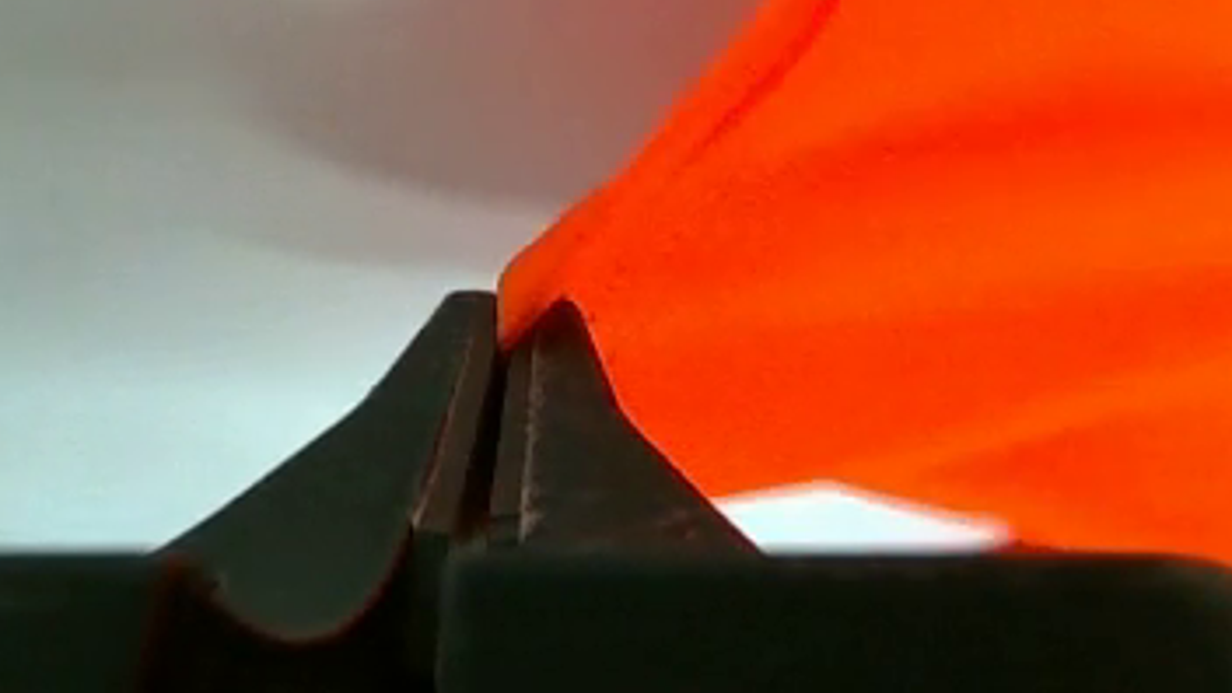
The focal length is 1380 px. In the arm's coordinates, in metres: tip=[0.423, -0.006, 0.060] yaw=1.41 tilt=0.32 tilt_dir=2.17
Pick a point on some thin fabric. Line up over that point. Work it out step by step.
Thin fabric: at (1191, 162)
Spot straight below the gripper: (441, 77)
Error right in the picture ≈ 0.112 m
Error up in the picture ≈ -0.023 m
Picture right, in the arm's axes = (cos(yaw), sin(yaw)) = (cos(1.41), sin(1.41)) = (0.160, 0.987)
Picture up, in the arm's axes = (-sin(yaw), cos(yaw)) = (-0.987, 0.160)
Move = error right * picture right + error up * picture up = 0.112 * (0.160, 0.987) + (-0.023) * (-0.987, 0.160) = (0.041, 0.107) m
Target = tip + move = (0.423, -0.006) + (0.041, 0.107) = (0.464, 0.101) m
Distance to move = sqrt(0.041^2 + 0.107^2) = 0.115 m
Lined up before the move (within 0.02 m)? 0.115 >= 0.02, so no
